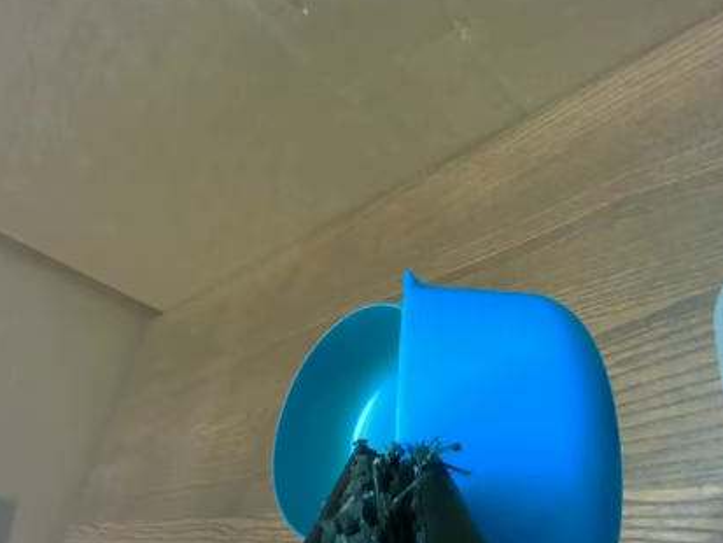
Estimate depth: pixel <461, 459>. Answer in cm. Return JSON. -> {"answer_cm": 10.0}
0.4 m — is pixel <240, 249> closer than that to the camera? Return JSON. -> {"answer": false}
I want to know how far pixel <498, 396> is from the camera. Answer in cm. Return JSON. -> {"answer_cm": 10.6}
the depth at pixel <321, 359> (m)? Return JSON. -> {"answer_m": 0.462}
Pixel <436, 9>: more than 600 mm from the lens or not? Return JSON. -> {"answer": false}
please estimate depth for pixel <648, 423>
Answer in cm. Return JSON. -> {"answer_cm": 33.6}
